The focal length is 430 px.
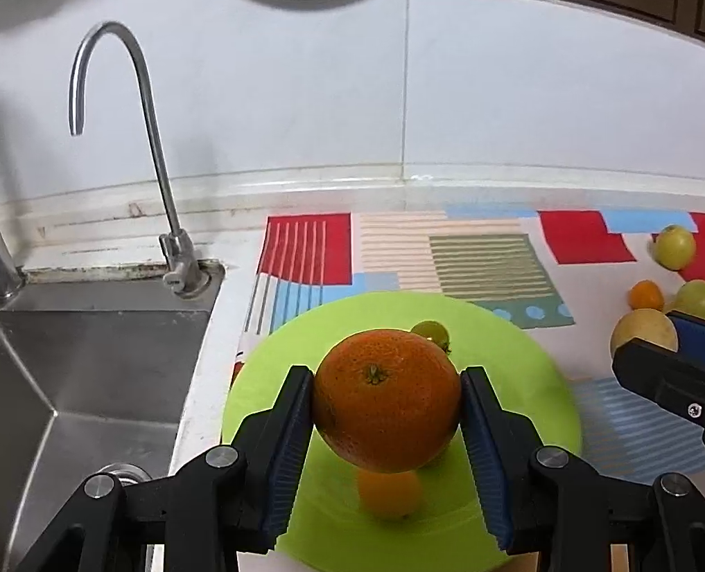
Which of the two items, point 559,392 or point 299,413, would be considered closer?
point 299,413

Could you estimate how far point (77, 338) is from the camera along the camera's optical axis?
0.402 meters

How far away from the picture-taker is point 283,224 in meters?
0.434

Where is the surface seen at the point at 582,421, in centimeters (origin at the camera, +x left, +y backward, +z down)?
(-15.4, -24.9, 9.4)

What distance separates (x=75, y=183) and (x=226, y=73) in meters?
0.239

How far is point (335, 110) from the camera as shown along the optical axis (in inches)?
15.61

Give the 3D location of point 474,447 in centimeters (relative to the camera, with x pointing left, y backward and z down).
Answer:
(-2.9, -9.5, 3.9)

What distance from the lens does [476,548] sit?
180 mm

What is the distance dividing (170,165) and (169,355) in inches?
8.02

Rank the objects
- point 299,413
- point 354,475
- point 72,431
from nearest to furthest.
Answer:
point 299,413, point 354,475, point 72,431

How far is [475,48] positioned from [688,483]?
405mm

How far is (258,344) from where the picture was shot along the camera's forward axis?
0.301 meters

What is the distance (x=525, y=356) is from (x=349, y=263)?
187 mm

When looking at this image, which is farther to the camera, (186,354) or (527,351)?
(186,354)

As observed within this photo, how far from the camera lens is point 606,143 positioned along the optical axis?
412 millimetres

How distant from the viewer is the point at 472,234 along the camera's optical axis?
0.421 m

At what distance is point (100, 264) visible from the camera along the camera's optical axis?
0.426 m

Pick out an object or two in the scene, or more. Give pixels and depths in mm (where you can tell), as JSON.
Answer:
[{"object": "steel sink", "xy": [10, 388]}, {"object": "small orange fruit", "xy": [388, 495], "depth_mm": 197}, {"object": "lime-green plate", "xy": [523, 374], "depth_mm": 269}]
